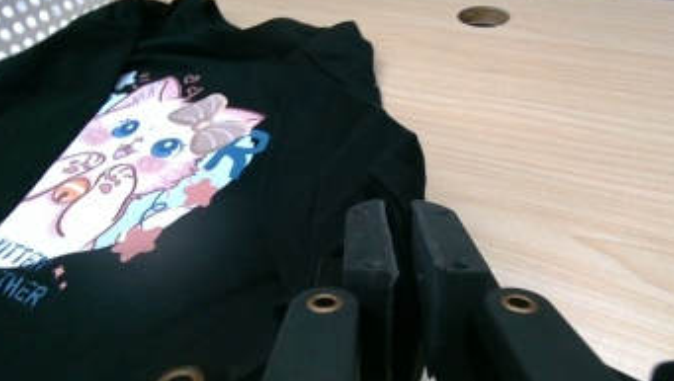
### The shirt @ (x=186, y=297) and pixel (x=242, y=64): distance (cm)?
23 cm

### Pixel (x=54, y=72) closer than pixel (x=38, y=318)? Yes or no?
no

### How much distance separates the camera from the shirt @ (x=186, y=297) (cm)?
21 cm

